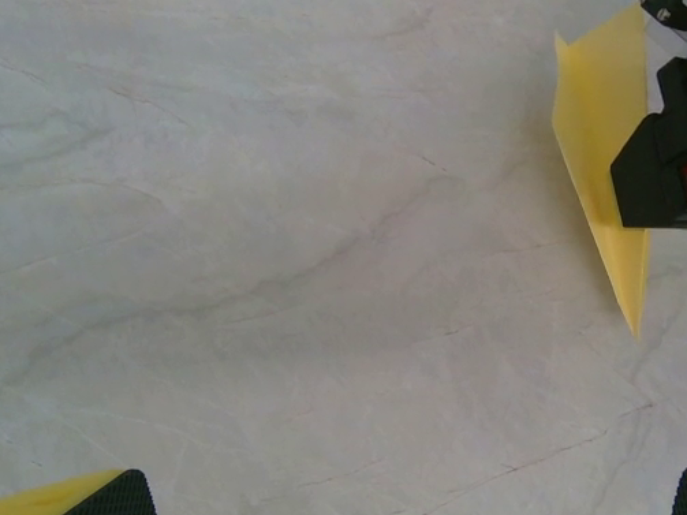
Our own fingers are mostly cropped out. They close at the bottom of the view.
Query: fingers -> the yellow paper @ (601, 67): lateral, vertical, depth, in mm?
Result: 119 to the right, 54 up and 287 forward
